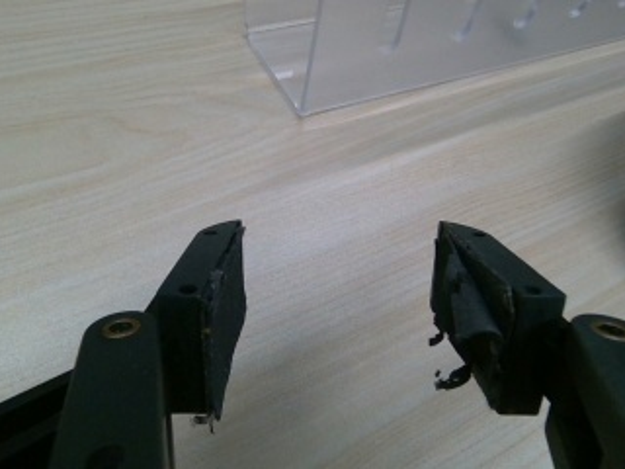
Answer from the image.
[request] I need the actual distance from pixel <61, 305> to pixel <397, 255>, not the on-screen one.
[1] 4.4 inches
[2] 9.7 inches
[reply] 1
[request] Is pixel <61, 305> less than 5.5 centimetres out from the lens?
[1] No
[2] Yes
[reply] 1
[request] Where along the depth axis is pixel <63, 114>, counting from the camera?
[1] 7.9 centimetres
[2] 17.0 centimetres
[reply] 2
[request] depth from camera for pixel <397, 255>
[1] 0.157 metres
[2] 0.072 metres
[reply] 1
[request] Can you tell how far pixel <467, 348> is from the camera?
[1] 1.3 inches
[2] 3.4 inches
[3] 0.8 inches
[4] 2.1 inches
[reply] 2
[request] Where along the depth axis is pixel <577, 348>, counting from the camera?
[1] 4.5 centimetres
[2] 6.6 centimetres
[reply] 2
